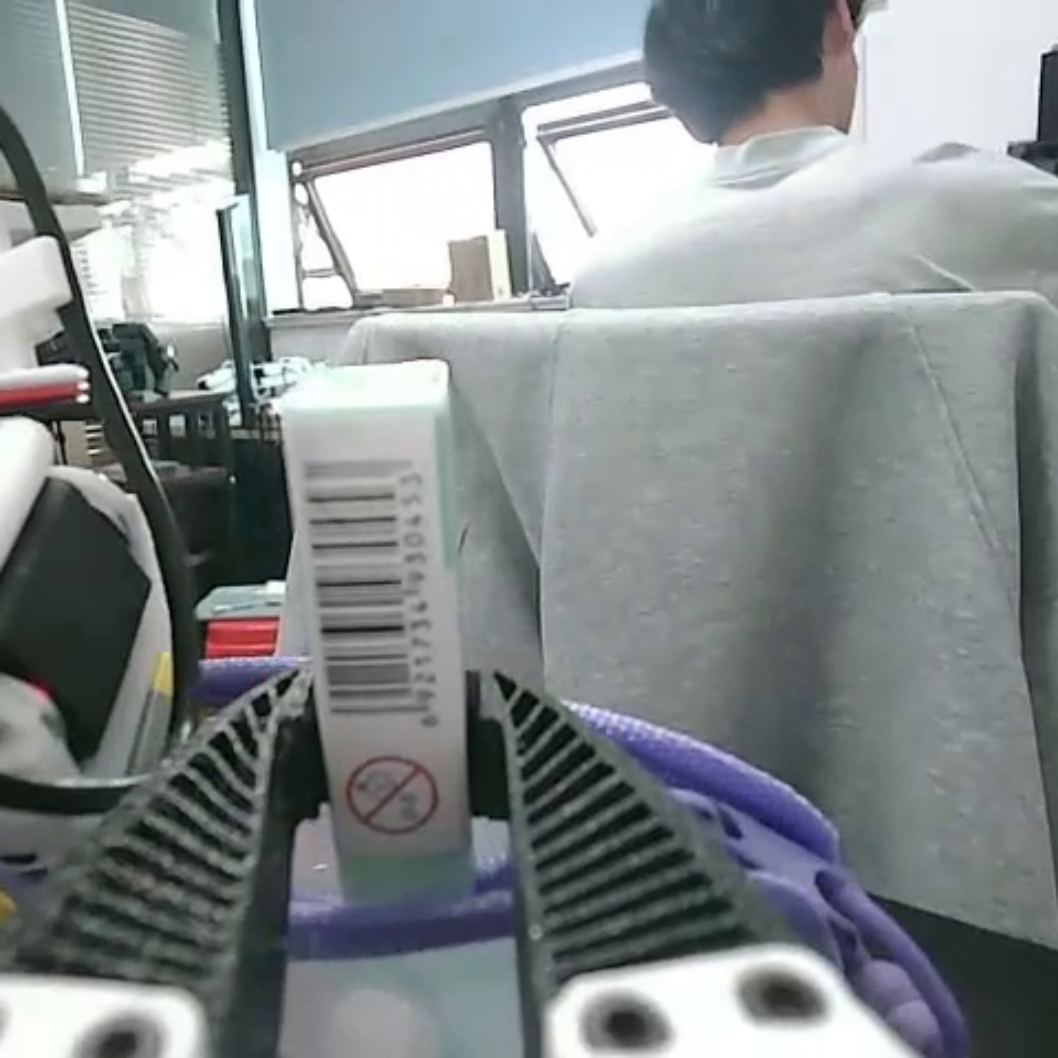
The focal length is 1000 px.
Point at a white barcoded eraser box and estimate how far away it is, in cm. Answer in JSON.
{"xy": [411, 803], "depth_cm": 12.5}
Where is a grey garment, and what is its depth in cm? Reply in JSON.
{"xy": [827, 538], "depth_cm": 51.8}
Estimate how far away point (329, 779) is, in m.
0.124
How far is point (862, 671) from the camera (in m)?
0.517
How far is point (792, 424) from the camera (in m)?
0.510
